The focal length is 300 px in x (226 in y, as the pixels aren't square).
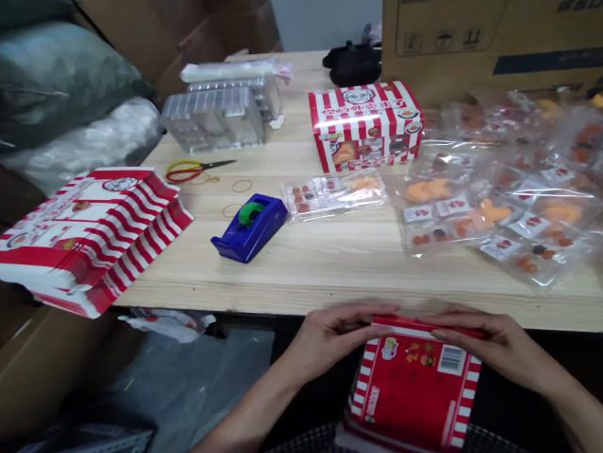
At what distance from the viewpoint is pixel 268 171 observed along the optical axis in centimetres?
69.4

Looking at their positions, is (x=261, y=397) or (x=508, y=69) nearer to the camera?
(x=261, y=397)

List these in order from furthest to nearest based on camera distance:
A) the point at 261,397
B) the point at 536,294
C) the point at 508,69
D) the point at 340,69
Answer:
1. the point at 340,69
2. the point at 508,69
3. the point at 536,294
4. the point at 261,397

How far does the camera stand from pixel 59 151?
848 millimetres

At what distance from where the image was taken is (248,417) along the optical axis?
294 mm

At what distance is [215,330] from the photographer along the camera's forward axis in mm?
1089

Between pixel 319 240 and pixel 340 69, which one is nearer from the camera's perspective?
pixel 319 240

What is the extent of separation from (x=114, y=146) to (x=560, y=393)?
1.136 metres

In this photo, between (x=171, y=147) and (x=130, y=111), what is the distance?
359 mm

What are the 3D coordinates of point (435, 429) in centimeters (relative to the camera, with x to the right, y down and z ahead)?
(15.2, 30.5, 30.4)

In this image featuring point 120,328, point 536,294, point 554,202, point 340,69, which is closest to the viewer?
point 536,294

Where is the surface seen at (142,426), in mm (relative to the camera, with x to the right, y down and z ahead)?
(-514, 870, 1005)

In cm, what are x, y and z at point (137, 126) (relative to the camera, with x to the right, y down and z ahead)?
(-48.8, -39.9, 99.7)

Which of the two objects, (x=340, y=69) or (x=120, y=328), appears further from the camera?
(x=120, y=328)

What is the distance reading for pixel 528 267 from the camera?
407 millimetres

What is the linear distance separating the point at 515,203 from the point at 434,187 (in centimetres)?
13.8

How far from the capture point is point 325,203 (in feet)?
1.888

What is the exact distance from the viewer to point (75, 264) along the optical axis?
44.8cm

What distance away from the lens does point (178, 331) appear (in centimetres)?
81.0

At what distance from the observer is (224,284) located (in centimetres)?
51.6

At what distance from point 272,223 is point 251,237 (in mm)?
63

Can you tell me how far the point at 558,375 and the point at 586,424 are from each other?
52mm

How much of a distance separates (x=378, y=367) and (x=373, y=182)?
42.6 cm
